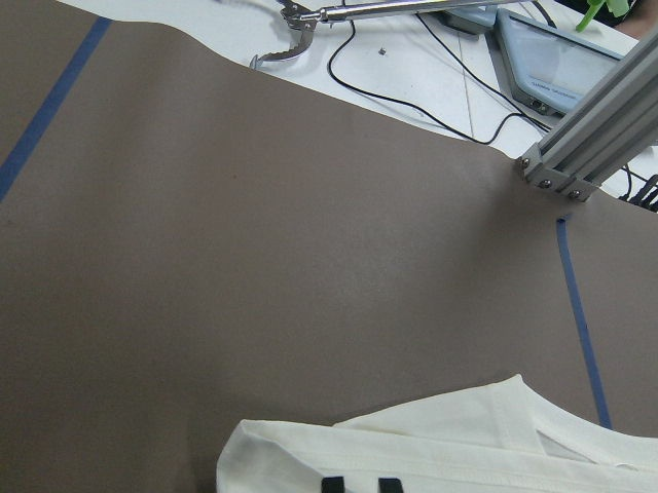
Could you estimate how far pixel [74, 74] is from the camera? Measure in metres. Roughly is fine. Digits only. 0.32
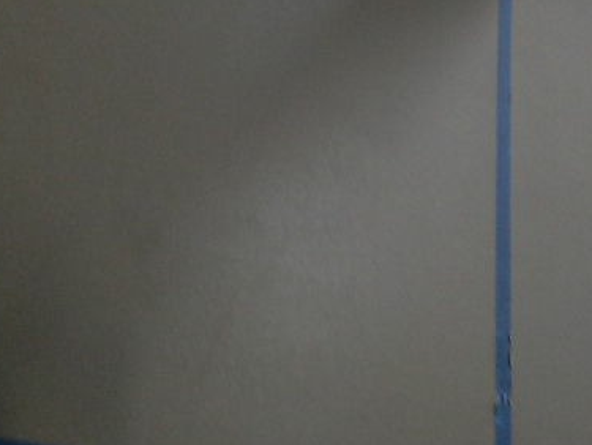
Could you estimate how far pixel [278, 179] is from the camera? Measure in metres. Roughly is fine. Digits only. 0.32
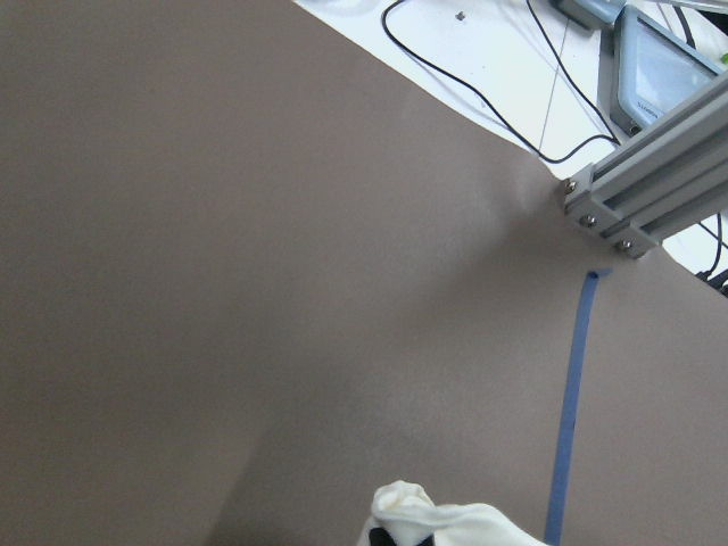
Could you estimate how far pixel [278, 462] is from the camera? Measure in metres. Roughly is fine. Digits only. 0.22
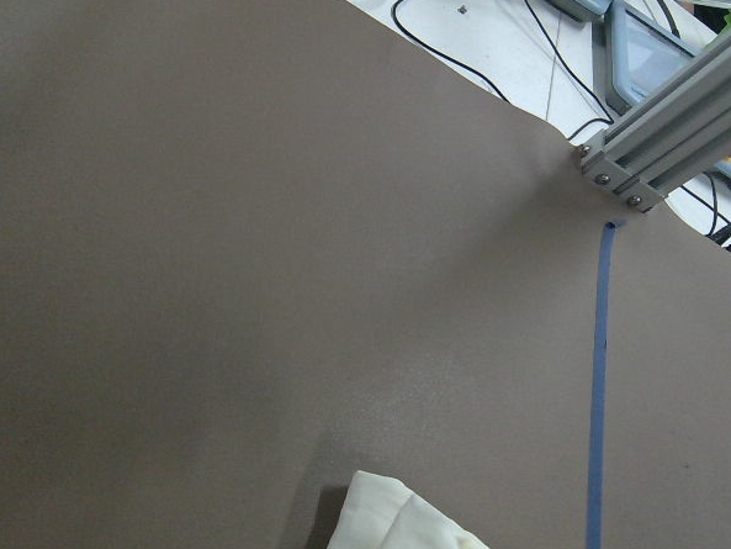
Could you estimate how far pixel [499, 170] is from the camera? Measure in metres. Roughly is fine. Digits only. 0.40
